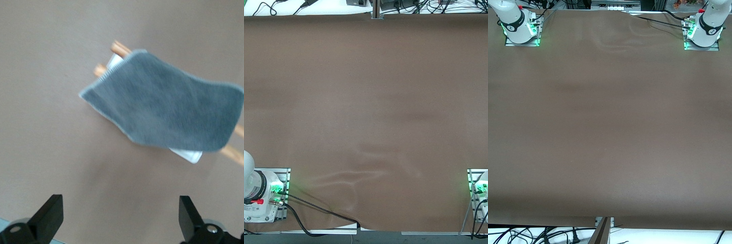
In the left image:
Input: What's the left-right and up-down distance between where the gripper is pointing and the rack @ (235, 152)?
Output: The move is 15.0 centimeters right and 1.3 centimeters up.
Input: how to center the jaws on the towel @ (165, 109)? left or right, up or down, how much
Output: Shift 5.0 centimeters right and 7.4 centimeters up.
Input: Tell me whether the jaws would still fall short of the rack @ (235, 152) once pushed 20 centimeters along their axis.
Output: nope
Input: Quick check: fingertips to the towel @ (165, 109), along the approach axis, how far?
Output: Roughly 8.9 centimeters ahead of the tips.
